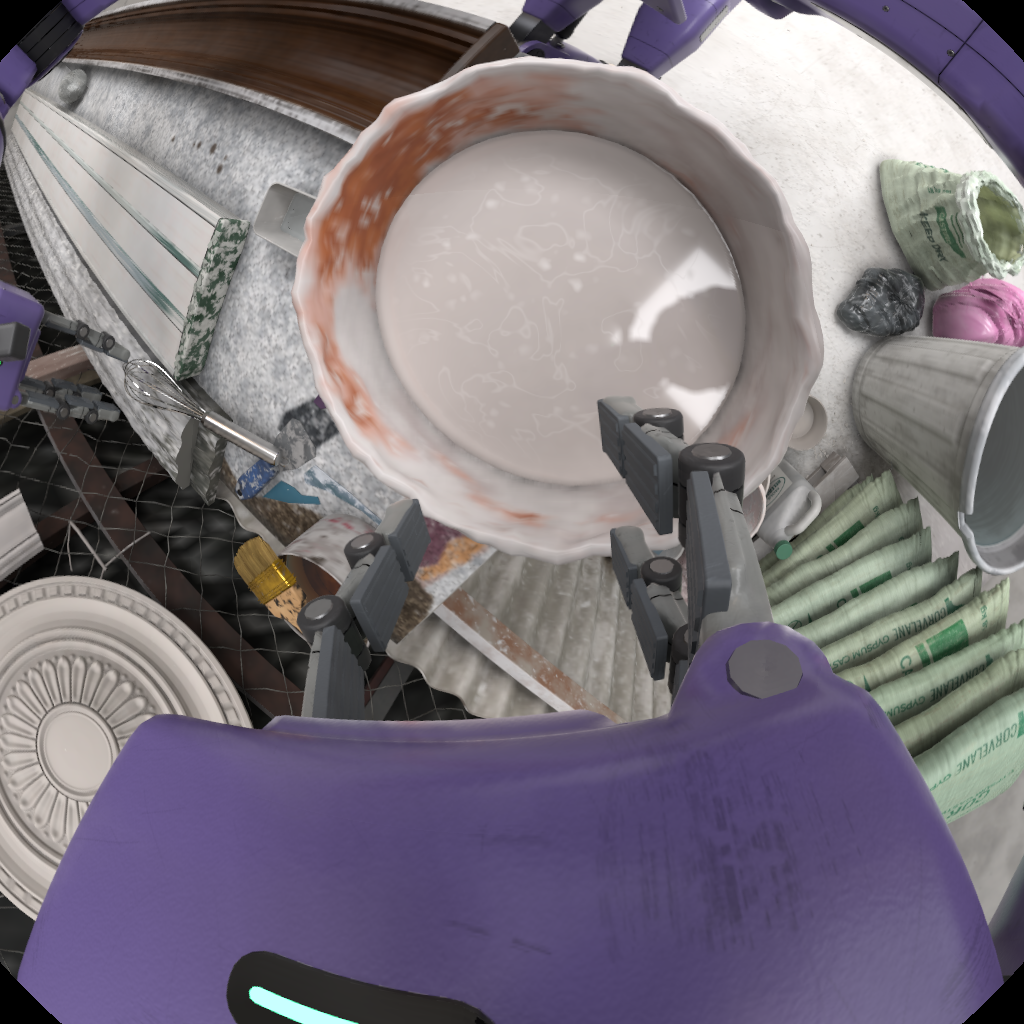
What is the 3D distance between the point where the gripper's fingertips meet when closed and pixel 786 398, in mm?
147

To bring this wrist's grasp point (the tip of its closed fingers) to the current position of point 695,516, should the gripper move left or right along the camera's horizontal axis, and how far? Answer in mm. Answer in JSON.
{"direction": "right", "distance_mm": 30}

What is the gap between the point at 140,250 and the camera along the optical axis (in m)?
0.29

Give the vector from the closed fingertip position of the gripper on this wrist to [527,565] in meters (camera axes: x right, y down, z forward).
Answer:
(0.035, 0.118, 0.797)

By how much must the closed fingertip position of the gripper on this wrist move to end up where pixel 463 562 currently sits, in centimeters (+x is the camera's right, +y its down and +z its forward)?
(-4.9, 4.6, 26.4)

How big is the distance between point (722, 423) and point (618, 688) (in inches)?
31.03

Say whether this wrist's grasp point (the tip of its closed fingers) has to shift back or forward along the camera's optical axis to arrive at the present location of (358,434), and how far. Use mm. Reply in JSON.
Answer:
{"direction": "forward", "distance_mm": 87}

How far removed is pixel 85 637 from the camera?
0.27 m

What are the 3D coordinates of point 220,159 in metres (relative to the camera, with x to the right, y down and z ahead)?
(-0.335, -0.405, 0.259)

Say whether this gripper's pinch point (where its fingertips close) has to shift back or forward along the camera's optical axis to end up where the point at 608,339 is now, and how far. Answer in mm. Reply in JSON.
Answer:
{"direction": "forward", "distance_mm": 74}

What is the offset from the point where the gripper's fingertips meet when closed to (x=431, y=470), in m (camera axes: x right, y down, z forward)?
(-0.051, -0.032, 0.109)

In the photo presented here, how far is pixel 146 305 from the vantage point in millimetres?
326

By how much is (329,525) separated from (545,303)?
0.31 m

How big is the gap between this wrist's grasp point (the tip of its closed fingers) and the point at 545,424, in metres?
0.13

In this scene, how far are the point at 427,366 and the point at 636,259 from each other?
148mm

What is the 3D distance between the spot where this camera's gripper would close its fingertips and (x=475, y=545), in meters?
0.26

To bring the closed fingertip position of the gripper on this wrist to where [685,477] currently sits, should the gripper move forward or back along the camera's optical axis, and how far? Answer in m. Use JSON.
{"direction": "back", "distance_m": 0.067}

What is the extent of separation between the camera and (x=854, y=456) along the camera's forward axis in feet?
3.05

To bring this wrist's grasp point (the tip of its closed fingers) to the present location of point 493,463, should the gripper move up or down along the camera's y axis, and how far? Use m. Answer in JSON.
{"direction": "up", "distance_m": 0.038}

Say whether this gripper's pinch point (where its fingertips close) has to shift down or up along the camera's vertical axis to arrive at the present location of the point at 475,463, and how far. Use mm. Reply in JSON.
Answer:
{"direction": "up", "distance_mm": 38}
